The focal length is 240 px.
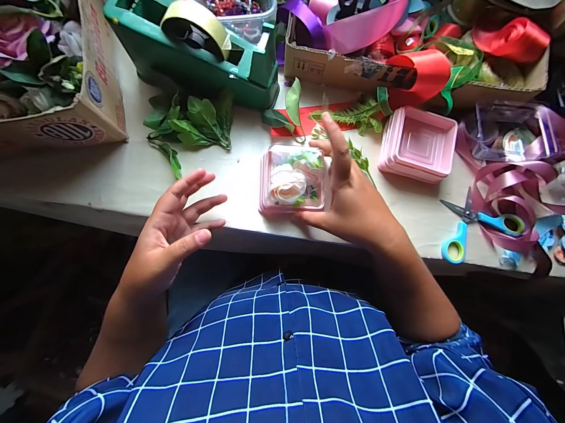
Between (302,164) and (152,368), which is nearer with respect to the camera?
(152,368)

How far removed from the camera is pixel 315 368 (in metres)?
0.243

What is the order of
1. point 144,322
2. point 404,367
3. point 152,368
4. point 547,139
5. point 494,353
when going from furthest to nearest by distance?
1. point 494,353
2. point 547,139
3. point 144,322
4. point 152,368
5. point 404,367

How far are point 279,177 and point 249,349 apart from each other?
7.98 inches

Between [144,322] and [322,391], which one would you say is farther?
[144,322]

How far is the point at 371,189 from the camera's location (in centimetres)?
29.1

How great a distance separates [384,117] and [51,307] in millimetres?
1106

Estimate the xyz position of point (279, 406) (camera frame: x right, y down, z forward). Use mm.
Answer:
(-3, 163, 204)

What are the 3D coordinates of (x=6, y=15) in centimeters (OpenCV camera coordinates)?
(-33.1, -23.5, 29.3)

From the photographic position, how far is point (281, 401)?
0.683 feet

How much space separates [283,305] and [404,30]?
1.440 feet

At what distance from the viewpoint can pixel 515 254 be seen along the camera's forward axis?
346mm

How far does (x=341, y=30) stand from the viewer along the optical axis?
332 mm

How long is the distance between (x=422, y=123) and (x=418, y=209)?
12.7 cm

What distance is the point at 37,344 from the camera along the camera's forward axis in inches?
30.36

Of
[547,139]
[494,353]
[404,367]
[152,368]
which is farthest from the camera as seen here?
[494,353]

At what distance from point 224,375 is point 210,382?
0.59 inches

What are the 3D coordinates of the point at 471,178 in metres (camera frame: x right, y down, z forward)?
(0.285, -0.050, 0.369)

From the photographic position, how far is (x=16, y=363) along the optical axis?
75.8cm

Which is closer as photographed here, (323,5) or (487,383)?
(487,383)

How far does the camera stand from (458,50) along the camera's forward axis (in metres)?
0.352

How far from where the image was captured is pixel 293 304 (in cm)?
29.8

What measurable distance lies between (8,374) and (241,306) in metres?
0.986
